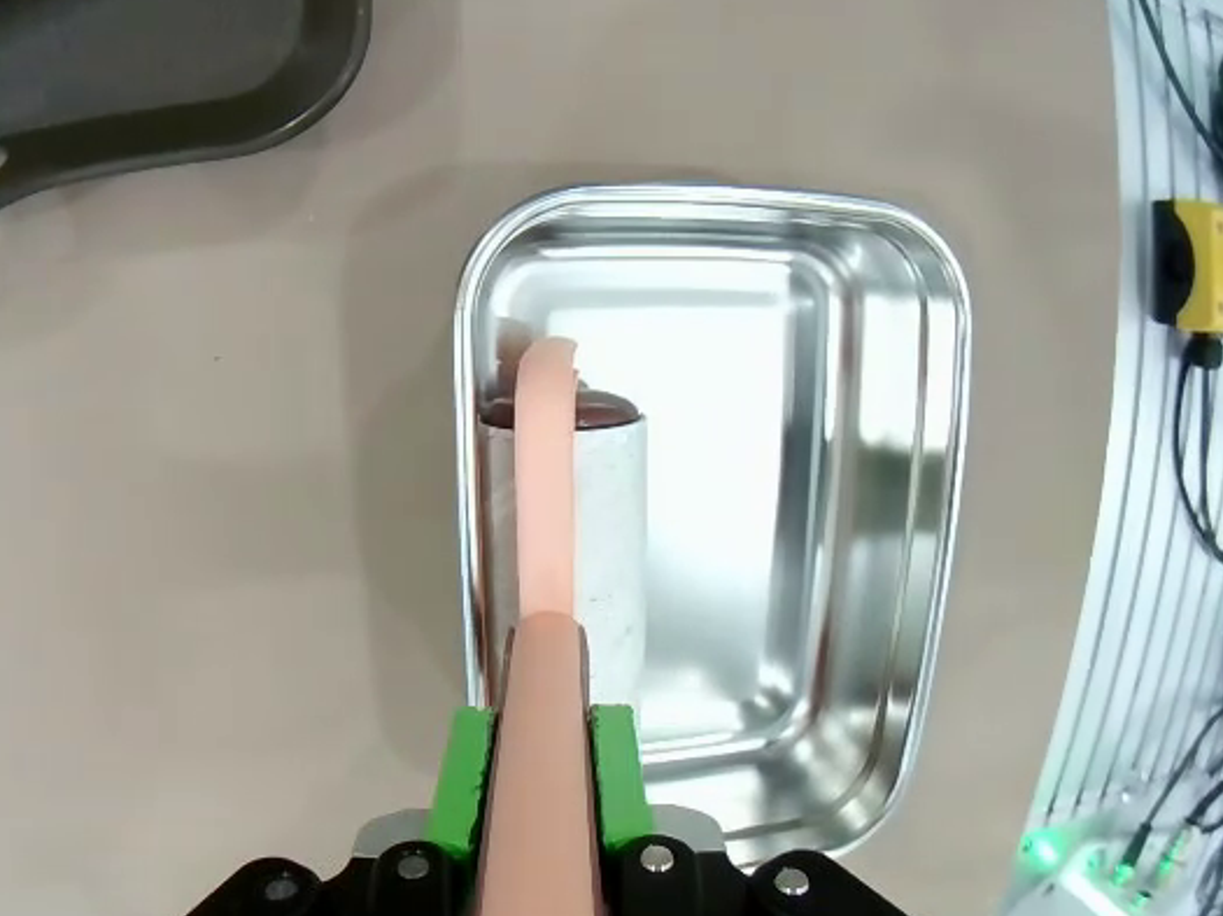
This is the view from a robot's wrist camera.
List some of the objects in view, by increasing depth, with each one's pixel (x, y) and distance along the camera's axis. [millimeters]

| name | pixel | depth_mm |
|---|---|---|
| white cylinder | [611, 462] | 189 |
| silver metal tray | [795, 364] | 242 |

